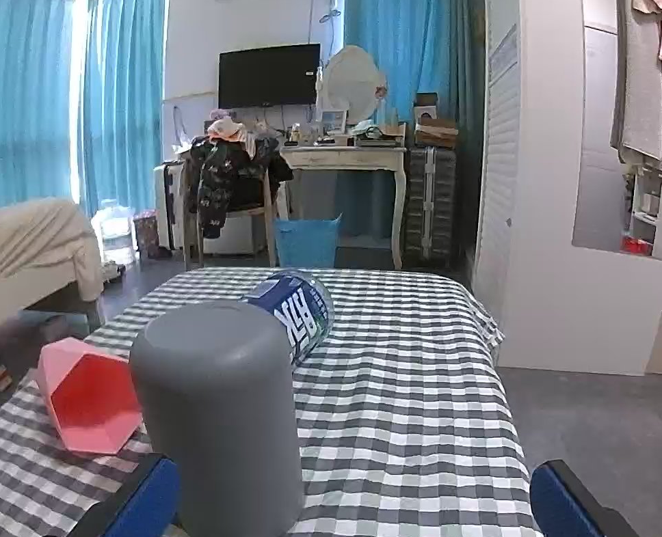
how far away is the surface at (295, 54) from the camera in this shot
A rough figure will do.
2639 mm
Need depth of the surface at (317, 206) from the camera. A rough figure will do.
2881 mm
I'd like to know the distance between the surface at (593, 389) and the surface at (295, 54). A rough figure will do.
2625 mm
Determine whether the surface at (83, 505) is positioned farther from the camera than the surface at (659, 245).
No
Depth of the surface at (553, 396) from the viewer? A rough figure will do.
1138 mm
